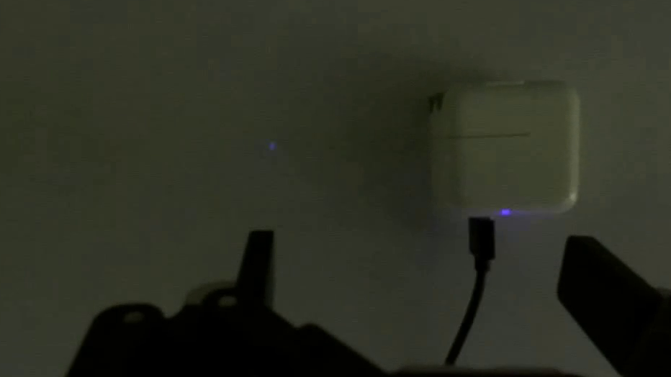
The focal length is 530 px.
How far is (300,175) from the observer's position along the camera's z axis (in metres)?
0.21

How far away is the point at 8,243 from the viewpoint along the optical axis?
0.684ft

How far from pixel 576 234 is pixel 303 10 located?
144 mm

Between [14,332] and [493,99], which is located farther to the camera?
[14,332]

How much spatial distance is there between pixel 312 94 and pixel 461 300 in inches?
4.10

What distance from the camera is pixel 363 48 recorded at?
211 millimetres

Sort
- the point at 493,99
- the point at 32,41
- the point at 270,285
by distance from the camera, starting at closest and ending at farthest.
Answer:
1. the point at 270,285
2. the point at 493,99
3. the point at 32,41

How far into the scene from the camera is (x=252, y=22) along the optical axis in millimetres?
208

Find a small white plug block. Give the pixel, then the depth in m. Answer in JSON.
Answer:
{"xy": [511, 146], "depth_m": 0.176}

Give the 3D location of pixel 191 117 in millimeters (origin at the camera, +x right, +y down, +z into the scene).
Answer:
(-57, -28, 209)

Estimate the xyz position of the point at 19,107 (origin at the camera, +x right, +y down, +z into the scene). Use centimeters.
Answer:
(-12.4, -3.2, 20.6)

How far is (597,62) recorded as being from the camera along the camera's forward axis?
0.21 metres

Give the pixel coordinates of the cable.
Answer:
[473, 306]

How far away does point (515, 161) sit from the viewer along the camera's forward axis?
17.7cm

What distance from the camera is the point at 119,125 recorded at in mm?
208

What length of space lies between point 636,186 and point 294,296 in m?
0.15

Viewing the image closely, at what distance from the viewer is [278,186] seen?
213 millimetres

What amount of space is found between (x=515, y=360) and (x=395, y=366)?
50mm
